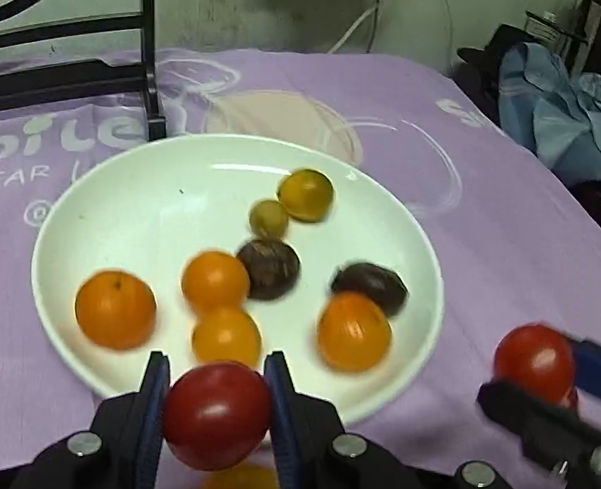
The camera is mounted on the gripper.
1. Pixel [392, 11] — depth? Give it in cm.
108.6 centimetres or so.
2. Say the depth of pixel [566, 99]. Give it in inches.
I'd estimate 36.5 inches.
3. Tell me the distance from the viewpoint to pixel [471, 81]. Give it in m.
Maybe 1.231 metres.
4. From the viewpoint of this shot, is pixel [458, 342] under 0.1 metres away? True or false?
false
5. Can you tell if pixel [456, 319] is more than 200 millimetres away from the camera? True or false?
true
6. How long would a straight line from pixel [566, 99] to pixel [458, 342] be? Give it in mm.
About 987 millimetres apart.
